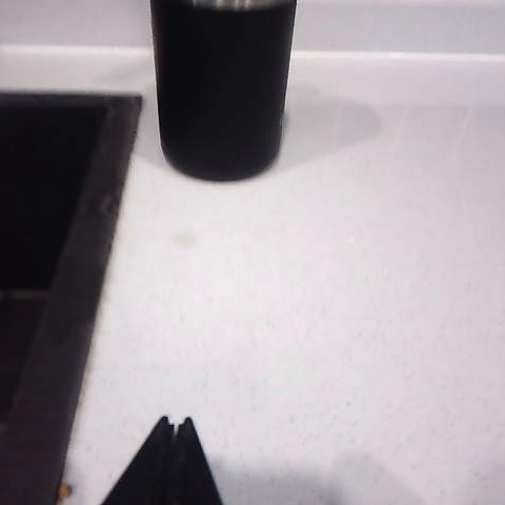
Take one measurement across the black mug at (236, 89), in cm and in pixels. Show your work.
Physical span ≈ 7.9 cm
Opposite edges: (157, 89), (285, 89)
Apparent span = 285 - 157 = 128 px
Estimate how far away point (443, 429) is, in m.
0.19
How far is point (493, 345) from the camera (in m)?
0.22
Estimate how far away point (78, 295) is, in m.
0.23
